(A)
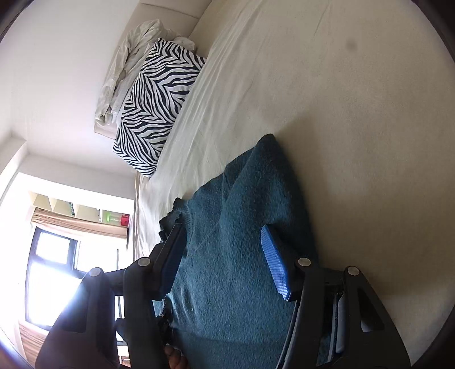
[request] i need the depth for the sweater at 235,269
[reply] 15.2 cm.
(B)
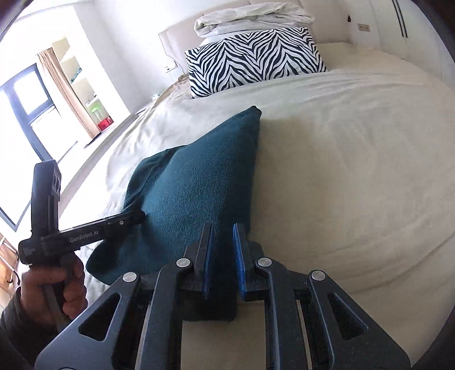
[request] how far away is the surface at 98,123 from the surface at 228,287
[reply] 282.5 cm.
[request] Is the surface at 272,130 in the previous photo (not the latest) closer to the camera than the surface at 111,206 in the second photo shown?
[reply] Yes.
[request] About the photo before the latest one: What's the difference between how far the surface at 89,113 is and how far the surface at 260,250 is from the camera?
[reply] 134.2 cm.
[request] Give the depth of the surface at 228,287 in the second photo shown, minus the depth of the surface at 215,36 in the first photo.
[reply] -31.0 cm.
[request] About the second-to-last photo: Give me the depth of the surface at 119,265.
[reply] 222.3 cm.
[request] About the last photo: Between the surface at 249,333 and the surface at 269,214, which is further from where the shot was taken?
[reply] The surface at 269,214.
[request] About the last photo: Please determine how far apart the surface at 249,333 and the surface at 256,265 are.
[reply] 10.2 cm.
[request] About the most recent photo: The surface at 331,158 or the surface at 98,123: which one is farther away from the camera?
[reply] The surface at 98,123.
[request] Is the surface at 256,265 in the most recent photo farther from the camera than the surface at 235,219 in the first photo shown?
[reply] No.
